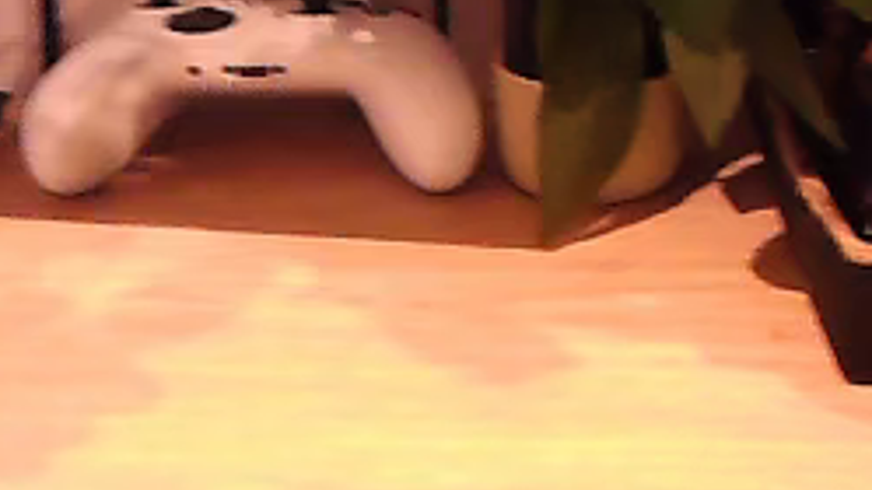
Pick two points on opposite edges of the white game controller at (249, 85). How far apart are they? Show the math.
Actual size ≈ 15.1 cm
Edge pixels: (32, 88), (466, 84)
Size in the image = √((466 - 32)² + (88 - 84)²) = 434 px
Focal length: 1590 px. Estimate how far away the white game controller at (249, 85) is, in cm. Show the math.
Distance from the camera = focal length × actual size / size in the image = 1590 × 15.1 / 434 = 55.3 cm
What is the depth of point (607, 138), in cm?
51.3
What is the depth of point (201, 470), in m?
0.411
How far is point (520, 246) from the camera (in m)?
0.523
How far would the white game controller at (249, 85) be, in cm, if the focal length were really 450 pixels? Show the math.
Distance from the camera = focal length × actual size / size in the image = 450 × 15.1 / 434 = 15.7 cm
